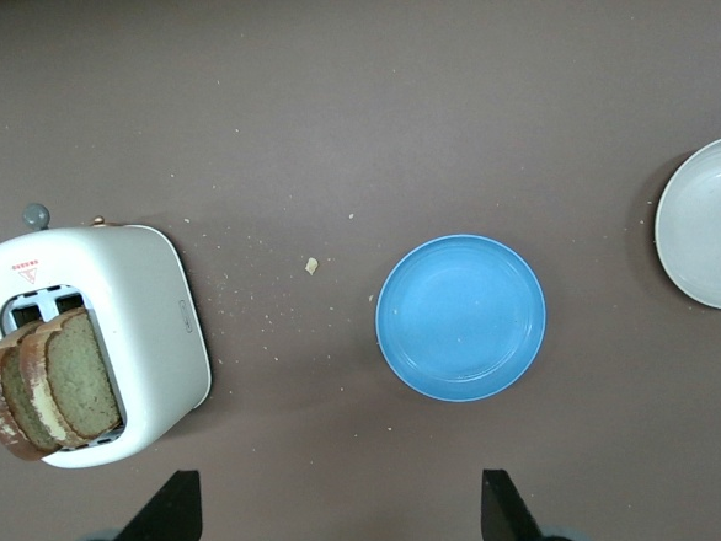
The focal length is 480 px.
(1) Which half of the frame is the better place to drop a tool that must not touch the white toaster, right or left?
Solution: right
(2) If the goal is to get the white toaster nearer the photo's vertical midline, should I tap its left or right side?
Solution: left
